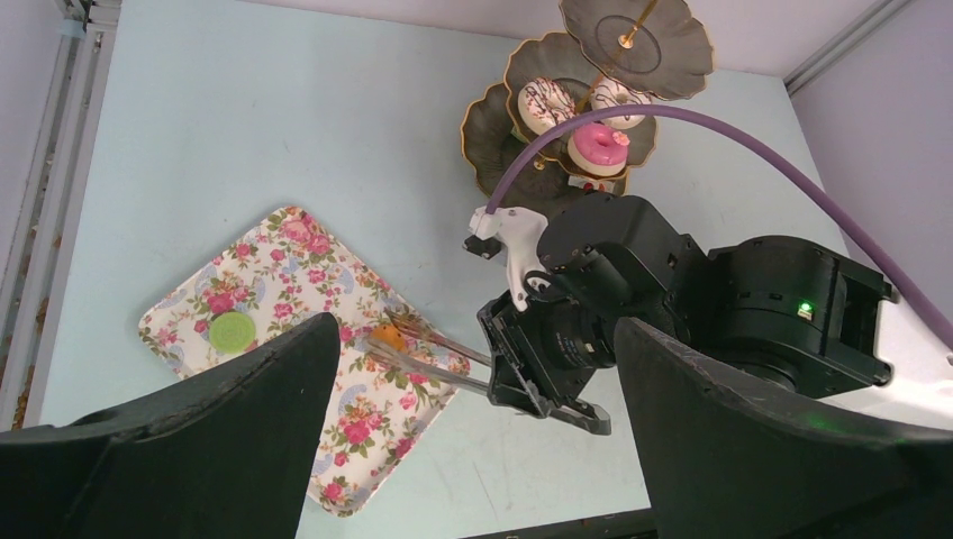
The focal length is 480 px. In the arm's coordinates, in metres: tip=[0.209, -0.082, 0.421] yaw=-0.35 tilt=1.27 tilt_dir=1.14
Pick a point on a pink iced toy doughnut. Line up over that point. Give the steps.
Pink iced toy doughnut: at (597, 143)
Where the gripper would land: (380, 423)
Error right in the image ≈ 0.211 m
Error up in the image ≈ 0.295 m
Image right, in the arm's axes = (cos(yaw), sin(yaw)) = (cos(-0.35), sin(-0.35)) = (0.939, -0.343)
Image up, in the arm's axes = (-sin(yaw), cos(yaw)) = (0.343, 0.939)
Move = error right · image right + error up · image up = 0.211 · (0.939, -0.343) + 0.295 · (0.343, 0.939) = (0.299, 0.205) m
Target = tip + move = (0.209, -0.082) + (0.299, 0.205) = (0.508, 0.123) m
Length of the move = √(0.299² + 0.205²) = 0.363 m
Lined up before moving (within 0.02 m)? 0.363 ≥ 0.02, so no
